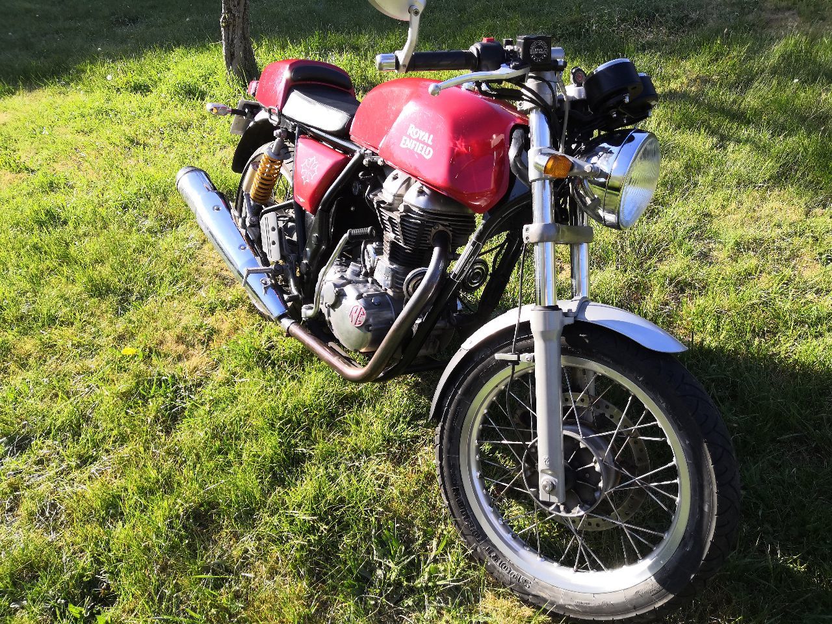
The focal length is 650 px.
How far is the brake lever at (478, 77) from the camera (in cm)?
108.1
